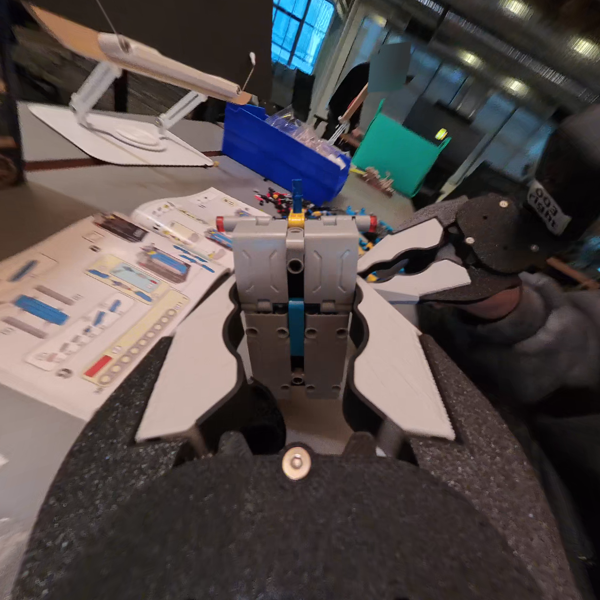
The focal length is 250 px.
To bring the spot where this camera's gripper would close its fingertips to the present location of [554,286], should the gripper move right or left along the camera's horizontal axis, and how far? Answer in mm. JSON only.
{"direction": "right", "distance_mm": 293}

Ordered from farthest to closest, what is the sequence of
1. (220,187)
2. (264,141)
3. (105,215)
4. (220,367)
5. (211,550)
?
(264,141)
(220,187)
(105,215)
(220,367)
(211,550)

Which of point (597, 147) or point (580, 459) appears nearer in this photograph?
point (597, 147)

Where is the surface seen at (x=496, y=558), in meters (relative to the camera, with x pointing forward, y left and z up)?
(0.040, -0.031, -0.041)

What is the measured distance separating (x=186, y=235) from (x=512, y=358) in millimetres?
400

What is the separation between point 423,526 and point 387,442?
2.3 centimetres

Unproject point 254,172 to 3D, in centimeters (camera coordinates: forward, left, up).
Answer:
(59.5, 10.8, 30.2)

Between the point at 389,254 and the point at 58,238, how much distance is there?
278 millimetres

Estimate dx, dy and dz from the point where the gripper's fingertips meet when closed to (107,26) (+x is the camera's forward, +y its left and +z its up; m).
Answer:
(0.111, 0.202, 0.272)

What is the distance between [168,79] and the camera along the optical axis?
338 millimetres

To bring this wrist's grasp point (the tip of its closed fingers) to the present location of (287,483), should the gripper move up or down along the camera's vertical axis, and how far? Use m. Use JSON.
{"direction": "down", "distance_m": 0.050}

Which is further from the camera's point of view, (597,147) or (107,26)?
(107,26)

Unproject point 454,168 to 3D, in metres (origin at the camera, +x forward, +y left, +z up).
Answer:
(2.907, -1.781, 1.514)

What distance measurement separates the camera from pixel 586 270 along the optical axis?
9.204 ft

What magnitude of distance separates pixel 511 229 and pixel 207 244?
0.949 ft

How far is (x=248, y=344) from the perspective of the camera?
0.450 feet

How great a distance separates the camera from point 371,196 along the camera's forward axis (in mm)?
991

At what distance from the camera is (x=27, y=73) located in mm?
1752

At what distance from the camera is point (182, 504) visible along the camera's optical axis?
4.6 cm

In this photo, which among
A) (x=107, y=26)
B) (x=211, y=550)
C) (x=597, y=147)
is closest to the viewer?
(x=211, y=550)

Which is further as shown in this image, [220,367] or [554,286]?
[554,286]

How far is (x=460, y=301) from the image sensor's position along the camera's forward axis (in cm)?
19.6

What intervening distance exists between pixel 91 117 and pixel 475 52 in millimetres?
6879

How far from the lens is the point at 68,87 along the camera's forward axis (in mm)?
2106

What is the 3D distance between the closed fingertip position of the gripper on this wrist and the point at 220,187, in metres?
0.380

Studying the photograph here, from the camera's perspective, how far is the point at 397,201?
1200mm

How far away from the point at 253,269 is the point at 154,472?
79mm
